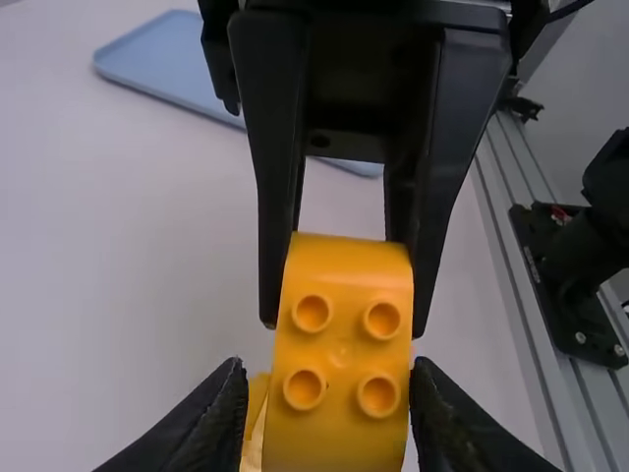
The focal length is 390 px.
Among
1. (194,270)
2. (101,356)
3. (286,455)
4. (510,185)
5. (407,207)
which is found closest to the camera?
(286,455)

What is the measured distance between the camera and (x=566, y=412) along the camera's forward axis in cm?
32.6

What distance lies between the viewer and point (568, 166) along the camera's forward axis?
2.774ft

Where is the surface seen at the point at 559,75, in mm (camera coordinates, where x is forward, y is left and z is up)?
(819, -510, 355)

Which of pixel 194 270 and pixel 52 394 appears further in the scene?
pixel 194 270

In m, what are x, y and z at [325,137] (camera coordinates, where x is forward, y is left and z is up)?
(0.140, -0.001, 0.037)

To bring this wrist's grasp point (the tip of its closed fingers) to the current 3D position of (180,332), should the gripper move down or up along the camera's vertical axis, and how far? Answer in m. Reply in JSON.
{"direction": "down", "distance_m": 0.031}

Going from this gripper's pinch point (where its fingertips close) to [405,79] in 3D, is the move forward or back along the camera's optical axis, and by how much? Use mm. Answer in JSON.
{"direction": "forward", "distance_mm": 20}

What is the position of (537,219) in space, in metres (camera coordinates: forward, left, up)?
(0.486, -0.273, 0.026)

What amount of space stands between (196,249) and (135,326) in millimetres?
83

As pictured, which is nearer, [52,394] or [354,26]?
[354,26]

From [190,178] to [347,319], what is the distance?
1.081 ft

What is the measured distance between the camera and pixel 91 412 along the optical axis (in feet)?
0.728

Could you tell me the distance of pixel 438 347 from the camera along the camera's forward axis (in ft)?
1.120

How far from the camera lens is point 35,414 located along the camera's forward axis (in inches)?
8.35

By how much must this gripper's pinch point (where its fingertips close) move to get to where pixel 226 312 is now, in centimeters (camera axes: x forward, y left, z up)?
(20.0, 7.5, -2.1)

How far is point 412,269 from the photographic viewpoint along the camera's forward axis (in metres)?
0.097

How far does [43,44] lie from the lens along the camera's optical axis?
44.4cm

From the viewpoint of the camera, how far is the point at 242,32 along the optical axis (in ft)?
0.309

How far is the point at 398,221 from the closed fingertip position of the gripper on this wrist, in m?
0.059

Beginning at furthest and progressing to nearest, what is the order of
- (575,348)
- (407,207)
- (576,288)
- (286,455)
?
(576,288), (575,348), (407,207), (286,455)

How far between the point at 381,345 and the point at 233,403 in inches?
1.36

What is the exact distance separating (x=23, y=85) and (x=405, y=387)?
481mm

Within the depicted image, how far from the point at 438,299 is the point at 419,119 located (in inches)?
11.85

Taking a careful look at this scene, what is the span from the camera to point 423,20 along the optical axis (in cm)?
9.7

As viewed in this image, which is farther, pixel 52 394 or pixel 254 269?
pixel 254 269

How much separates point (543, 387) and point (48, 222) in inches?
17.30
